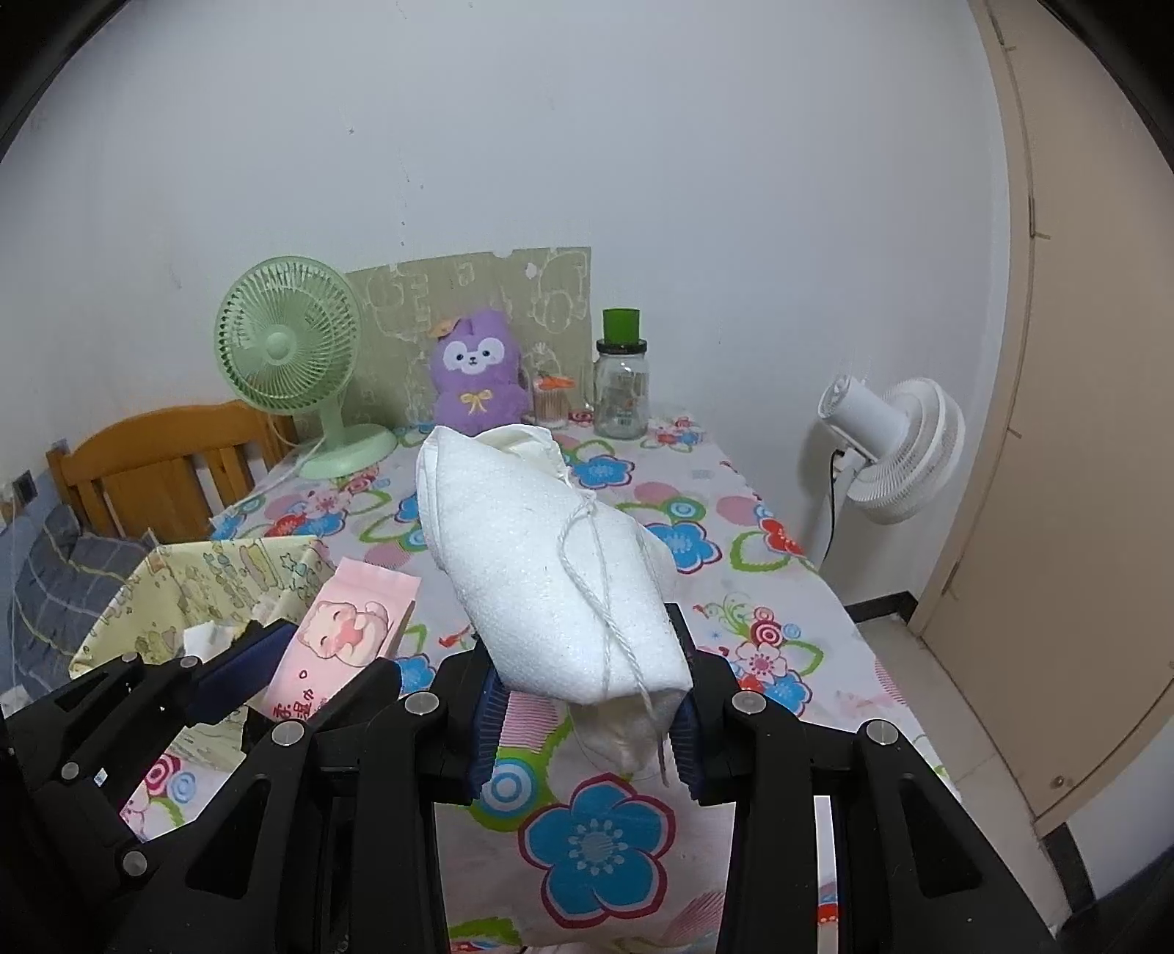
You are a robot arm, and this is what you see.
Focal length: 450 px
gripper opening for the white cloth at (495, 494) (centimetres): 4.3
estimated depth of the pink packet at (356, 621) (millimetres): 142
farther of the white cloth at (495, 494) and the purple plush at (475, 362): purple plush
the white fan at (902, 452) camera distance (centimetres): 62.5
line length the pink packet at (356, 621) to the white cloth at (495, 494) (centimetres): 8.6
